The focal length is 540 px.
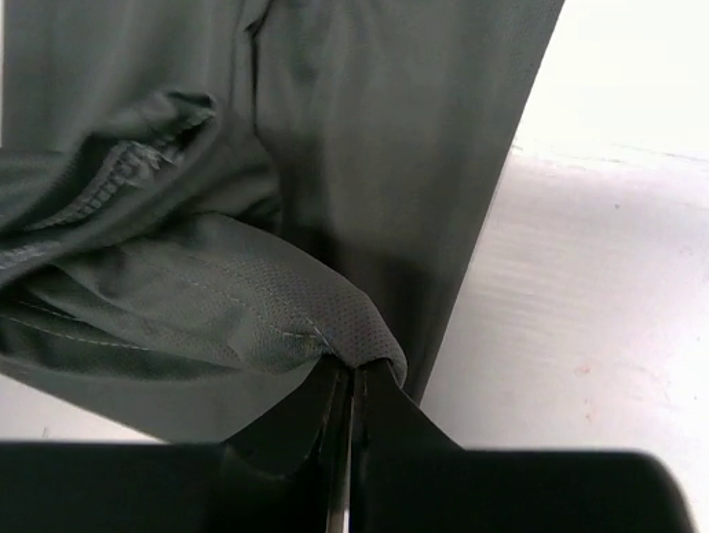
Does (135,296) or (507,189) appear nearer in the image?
(135,296)

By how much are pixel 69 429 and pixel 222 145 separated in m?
0.20

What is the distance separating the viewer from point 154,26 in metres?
0.21

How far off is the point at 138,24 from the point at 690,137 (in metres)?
0.21

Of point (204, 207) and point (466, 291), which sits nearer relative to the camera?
point (204, 207)

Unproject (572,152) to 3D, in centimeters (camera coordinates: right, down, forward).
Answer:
(8.0, -4.2, 19.5)

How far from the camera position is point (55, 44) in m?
0.23

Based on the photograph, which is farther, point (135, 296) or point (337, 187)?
point (337, 187)

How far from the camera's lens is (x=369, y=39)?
0.657 ft

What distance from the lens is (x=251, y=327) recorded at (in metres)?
0.14

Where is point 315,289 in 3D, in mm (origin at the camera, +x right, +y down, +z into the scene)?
(-9, 6, 135)

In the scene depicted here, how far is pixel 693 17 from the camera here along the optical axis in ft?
0.58

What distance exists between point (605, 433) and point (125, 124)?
0.698 feet

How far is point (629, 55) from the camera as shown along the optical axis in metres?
0.18

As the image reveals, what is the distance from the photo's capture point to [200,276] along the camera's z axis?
5.77 inches

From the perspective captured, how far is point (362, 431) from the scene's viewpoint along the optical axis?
0.08m

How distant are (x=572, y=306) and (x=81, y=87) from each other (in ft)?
0.71

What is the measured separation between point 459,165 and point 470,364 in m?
0.08

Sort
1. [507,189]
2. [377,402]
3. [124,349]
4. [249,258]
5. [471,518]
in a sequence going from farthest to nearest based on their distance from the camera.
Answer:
[507,189] > [124,349] > [249,258] > [377,402] > [471,518]

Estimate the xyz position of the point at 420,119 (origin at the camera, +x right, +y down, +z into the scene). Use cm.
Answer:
(2.5, -5.5, 20.3)

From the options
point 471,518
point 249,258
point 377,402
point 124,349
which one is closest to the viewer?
point 471,518

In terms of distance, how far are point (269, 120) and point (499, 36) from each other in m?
0.09

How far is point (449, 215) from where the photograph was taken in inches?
8.25
